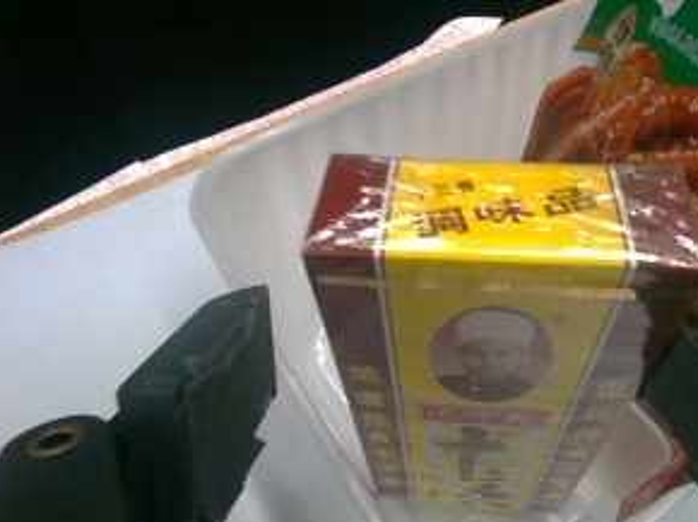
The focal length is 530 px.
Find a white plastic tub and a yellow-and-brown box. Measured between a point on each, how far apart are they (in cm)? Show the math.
White plastic tub: at (451, 109), depth ≈ 19.8 cm
Yellow-and-brown box: at (509, 275), depth ≈ 7.8 cm
Gap in the image plane ≈ 6.6 cm
Depth gap = 19.8 − 7.8 = 12.0 cm
Distance = √(gap in the image plane² + depth gap²) = √(6.6² + 12.0²) = 13.7 cm
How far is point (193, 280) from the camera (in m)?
0.249
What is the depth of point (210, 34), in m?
1.008
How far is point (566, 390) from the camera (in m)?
0.102
